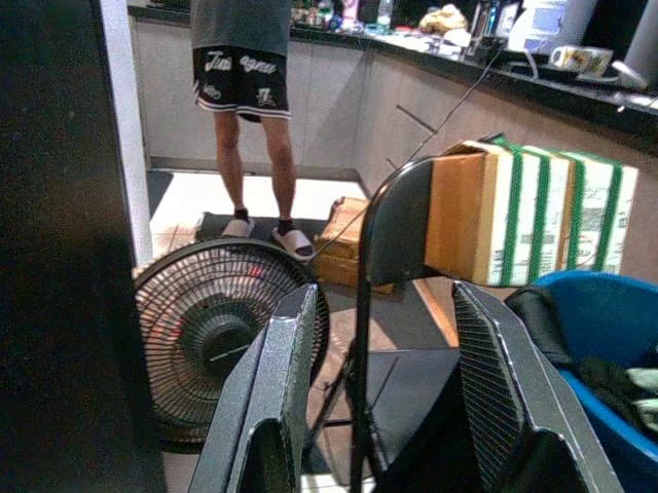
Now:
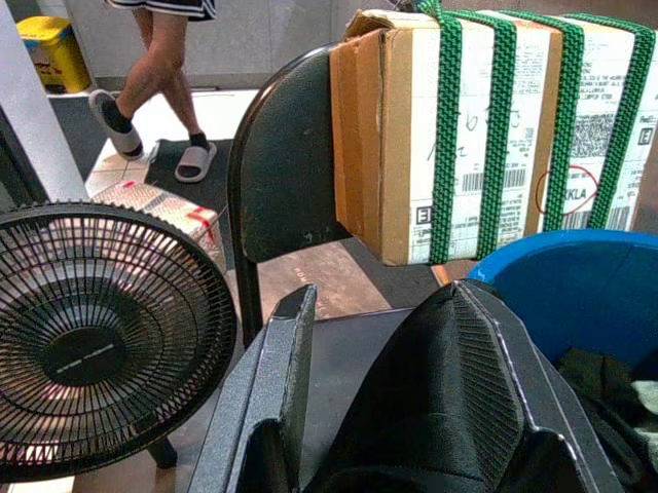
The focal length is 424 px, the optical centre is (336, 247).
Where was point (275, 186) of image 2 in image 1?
[391, 237]
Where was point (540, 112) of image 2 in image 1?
[563, 203]
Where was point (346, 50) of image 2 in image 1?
[452, 162]
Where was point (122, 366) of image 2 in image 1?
hidden
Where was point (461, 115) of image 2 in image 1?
[521, 201]
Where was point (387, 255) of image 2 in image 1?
[476, 277]
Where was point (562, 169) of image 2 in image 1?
[575, 237]
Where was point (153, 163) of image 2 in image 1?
[199, 231]
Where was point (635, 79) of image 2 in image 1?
[614, 190]
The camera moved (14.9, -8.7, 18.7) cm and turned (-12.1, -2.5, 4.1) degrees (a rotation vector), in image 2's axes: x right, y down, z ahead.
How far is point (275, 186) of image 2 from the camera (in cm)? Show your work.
In image 1: (391, 237)
Lens distortion: small
Corrected for the turn = (391, 237) rotated by (12.1, 2.5, -4.1) degrees = (408, 140)
Parallax in x = 408 - 275 = 133 px
Pixels from centre = 408 - 336 = 72 px
Depth = (focal length · move right - pixels from centre · move ahead) / parallax = (424 · 14.9 - 72 · 18.7) / 133 = (6317.6 - 1346.4) / 133 = 4971.2 / 133 = 37.4 cm
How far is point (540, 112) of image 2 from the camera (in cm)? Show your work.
In image 1: (563, 203)
Lens distortion: small
Corrected for the turn = (563, 203) rotated by (12.1, 2.5, -4.1) degrees = (592, 88)
Parallax in x = 592 - 540 = 52 px
Pixels from centre = 592 - 336 = 256 px
Depth = (focal length · move right - pixels from centre · move ahead) / parallax = (424 · 14.9 - 256 · 18.7) / 52 = (6317.6 - 4787.2) / 52 = 1530.4 / 52 = 29.4 cm
